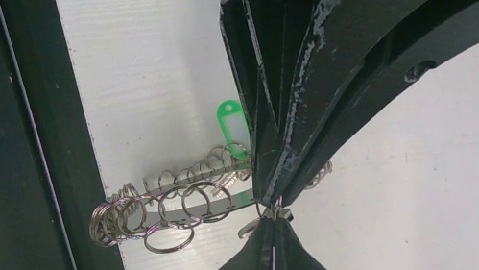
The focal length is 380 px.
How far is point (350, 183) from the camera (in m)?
0.34
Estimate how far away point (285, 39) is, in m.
0.12
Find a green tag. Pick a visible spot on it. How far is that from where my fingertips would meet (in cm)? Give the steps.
Where the fingertips would meet: pixel (273, 226), depth ≈ 14.9 cm
Green tag: pixel (229, 113), depth ≈ 30.2 cm
Forward = object depth − fingertip depth = 30.2 − 14.9 = 15.3 cm
Right of the fingertips ≈ -3.6 cm
Down from the fingertips ≈ -7.2 cm
Total distance = √(forward² + right² + down²) = √(15.3² + (-3.6)² + (-7.2)²) = 17.3 cm
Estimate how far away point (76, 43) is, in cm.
26.3
